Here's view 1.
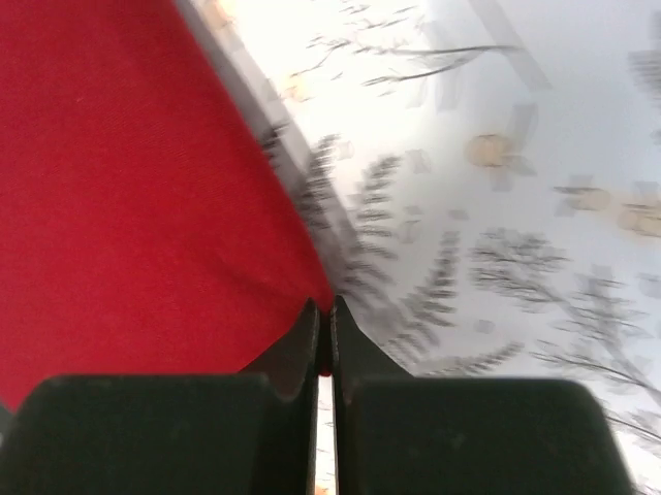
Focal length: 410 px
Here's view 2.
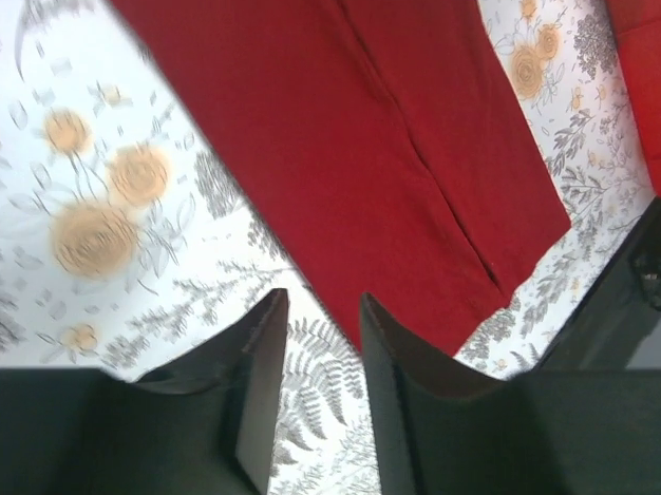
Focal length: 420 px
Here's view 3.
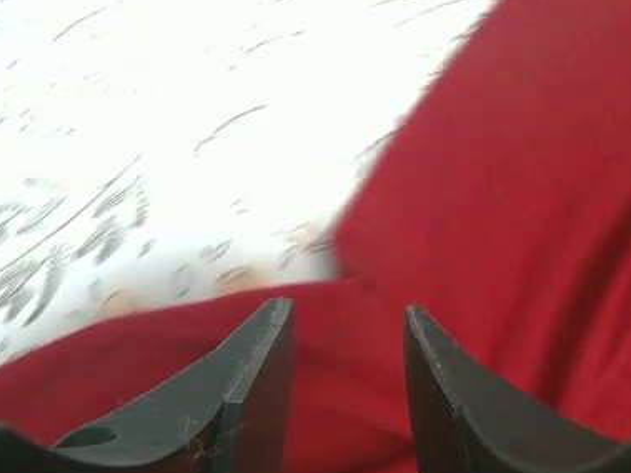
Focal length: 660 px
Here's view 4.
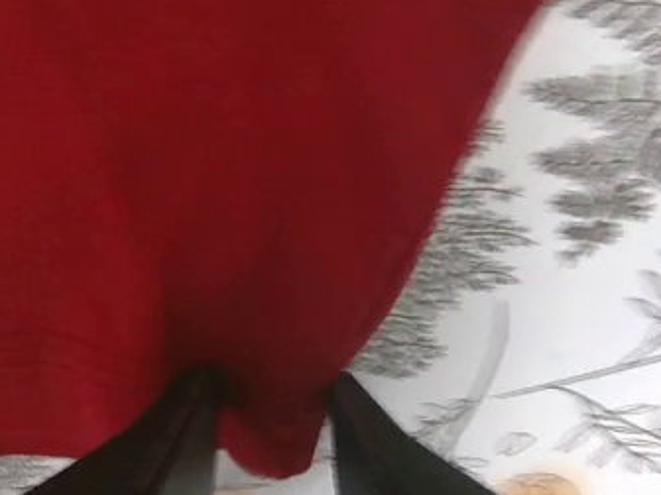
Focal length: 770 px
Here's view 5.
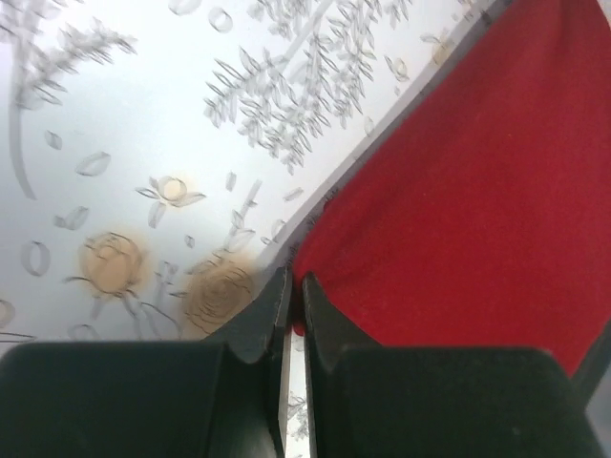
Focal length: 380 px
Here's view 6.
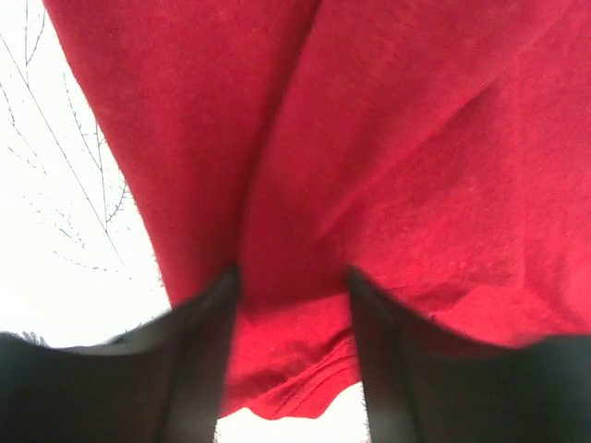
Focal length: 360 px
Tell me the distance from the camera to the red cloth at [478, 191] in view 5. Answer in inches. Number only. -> 7.5
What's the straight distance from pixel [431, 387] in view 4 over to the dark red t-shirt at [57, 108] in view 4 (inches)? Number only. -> 3.3
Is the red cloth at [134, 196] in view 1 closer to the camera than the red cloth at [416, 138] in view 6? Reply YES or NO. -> NO
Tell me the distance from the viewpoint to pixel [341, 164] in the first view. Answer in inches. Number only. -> 5.0
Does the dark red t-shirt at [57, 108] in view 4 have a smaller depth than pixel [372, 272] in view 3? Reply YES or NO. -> YES
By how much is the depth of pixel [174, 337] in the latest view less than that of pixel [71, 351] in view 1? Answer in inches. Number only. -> 4.8
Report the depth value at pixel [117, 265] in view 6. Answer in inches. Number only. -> 6.1
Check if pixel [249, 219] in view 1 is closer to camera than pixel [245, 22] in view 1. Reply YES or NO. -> NO
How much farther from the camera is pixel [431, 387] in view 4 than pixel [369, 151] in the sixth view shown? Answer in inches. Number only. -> 1.4
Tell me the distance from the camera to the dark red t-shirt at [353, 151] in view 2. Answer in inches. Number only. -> 10.9
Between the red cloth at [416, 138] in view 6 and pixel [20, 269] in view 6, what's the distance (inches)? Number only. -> 6.4
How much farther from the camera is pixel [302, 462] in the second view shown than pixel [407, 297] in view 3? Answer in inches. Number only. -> 2.8
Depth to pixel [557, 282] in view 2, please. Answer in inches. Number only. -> 16.3
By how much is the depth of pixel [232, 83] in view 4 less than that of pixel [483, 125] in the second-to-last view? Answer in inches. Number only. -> 2.6
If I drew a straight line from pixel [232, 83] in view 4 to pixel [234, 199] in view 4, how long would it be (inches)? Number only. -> 0.7
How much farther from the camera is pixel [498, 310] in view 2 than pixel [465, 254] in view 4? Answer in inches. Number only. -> 9.5
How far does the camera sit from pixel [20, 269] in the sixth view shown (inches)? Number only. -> 5.9
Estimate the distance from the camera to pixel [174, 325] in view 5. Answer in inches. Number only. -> 5.2
